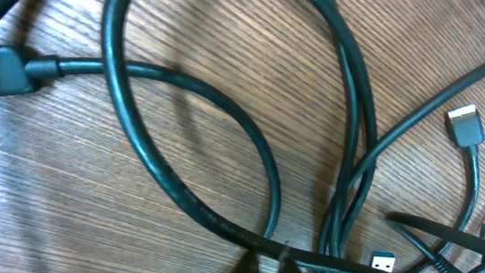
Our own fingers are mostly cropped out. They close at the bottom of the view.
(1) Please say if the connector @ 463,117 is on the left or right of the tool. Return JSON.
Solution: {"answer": "right"}
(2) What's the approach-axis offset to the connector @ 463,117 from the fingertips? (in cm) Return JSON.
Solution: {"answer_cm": 8.2}
